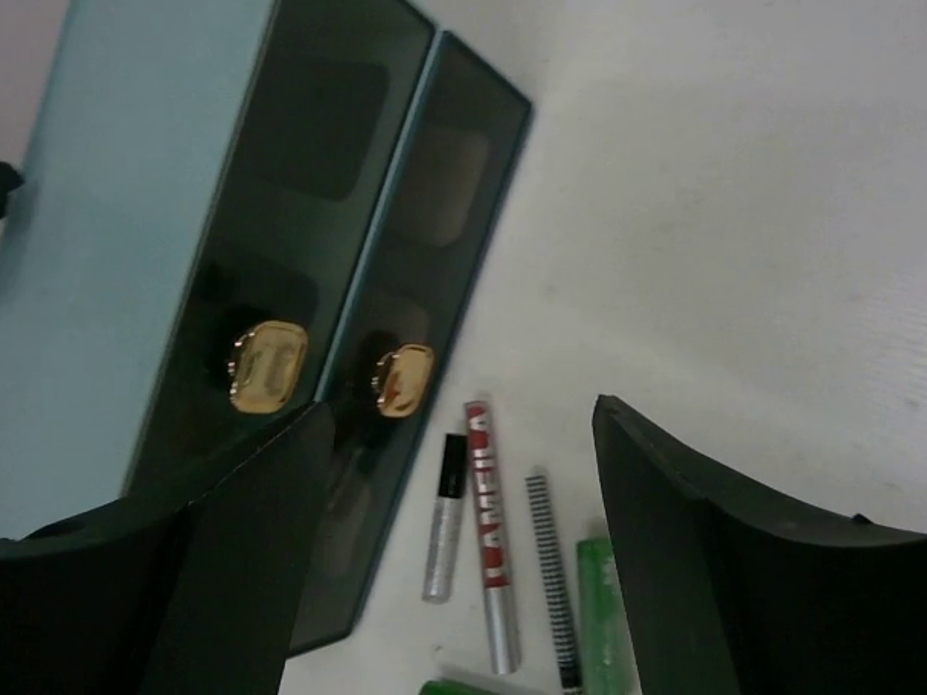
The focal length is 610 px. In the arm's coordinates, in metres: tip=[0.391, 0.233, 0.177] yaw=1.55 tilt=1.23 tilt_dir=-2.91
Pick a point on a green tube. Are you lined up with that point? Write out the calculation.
Green tube: pixel (604, 637)
Going straight down, the gripper lands at: (666, 448)
Offset right in the image ~ -0.030 m
Offset up in the image ~ -0.078 m
Image right, in the arm's axes = (cos(yaw), sin(yaw)) = (cos(1.55), sin(1.55)) = (0.021, 1.000)
Image up, in the arm's axes = (-sin(yaw), cos(yaw)) = (-1.000, 0.021)
Move = offset right * image right + offset up * image up = -0.030 * (0.021, 1.000) + (-0.078) * (-1.000, 0.021) = (0.077, -0.032) m
Goal = tip + move = (0.391, 0.233) + (0.077, -0.032) = (0.468, 0.201) m
Length of the move = sqrt(0.077**2 + (-0.032)**2) = 0.083 m
Lined up (within 0.02 m)? 0.083 >= 0.02, so no
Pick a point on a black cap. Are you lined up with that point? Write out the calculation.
Black cap: pixel (455, 451)
Going straight down, the gripper lands at: (666, 448)
Offset right in the image ~ -0.114 m
Offset up in the image ~ 0.005 m
Image right, in the arm's axes = (cos(yaw), sin(yaw)) = (cos(1.55), sin(1.55)) = (0.021, 1.000)
Image up, in the arm's axes = (-sin(yaw), cos(yaw)) = (-1.000, 0.021)
Move = offset right * image right + offset up * image up = -0.114 * (0.021, 1.000) + 0.005 * (-1.000, 0.021) = (-0.007, -0.114) m
Goal = tip + move = (0.391, 0.233) + (-0.007, -0.114) = (0.384, 0.119) m
Length of the move = sqrt((-0.007)**2 + (-0.114)**2) = 0.114 m
Lined up (within 0.02 m)? 0.114 >= 0.02, so no
